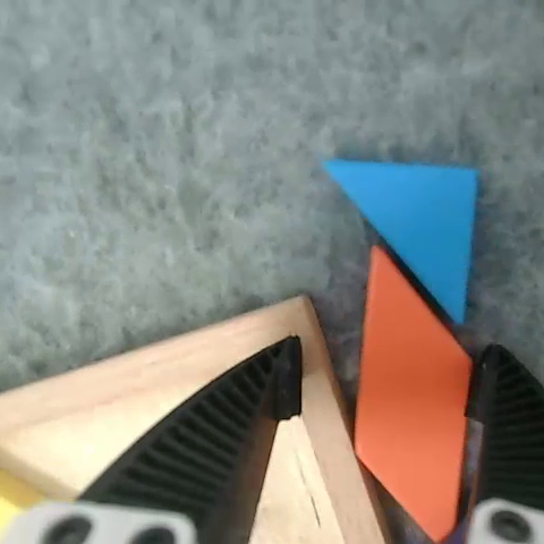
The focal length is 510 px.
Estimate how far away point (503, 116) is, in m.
0.110
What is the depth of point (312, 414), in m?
0.128
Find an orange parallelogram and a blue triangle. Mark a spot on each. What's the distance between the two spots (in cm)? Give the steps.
Orange parallelogram: at (413, 397), depth ≈ 12.3 cm
Blue triangle: at (414, 219), depth ≈ 11.3 cm
Offset across the image ≈ 4.2 cm
Depth offset = 12.3 - 11.3 = 1.0 cm
Distance = √(offset across the image² + depth offset²) = √(4.2² + 1.0²) = 4.3 cm
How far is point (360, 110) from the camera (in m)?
0.116
